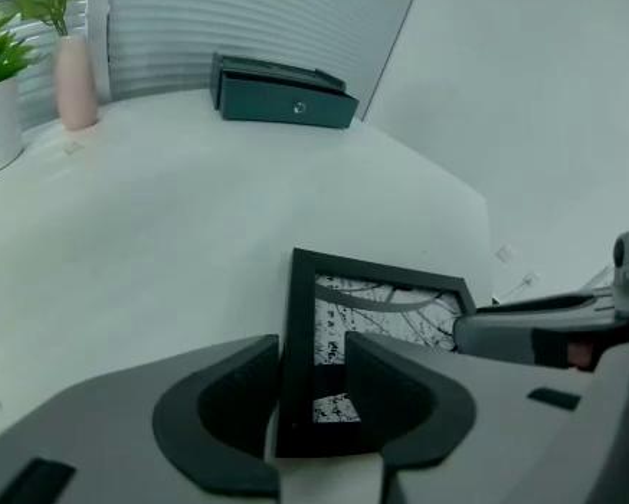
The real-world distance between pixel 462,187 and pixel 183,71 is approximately 61.8 cm.
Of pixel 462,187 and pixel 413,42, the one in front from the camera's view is pixel 462,187.
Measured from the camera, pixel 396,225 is 22.1 cm away.
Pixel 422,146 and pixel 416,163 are 74.2 cm apart.
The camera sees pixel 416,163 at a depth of 37.9 cm.
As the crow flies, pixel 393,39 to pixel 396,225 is 104.0 cm.
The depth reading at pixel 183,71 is 31.0 cm.
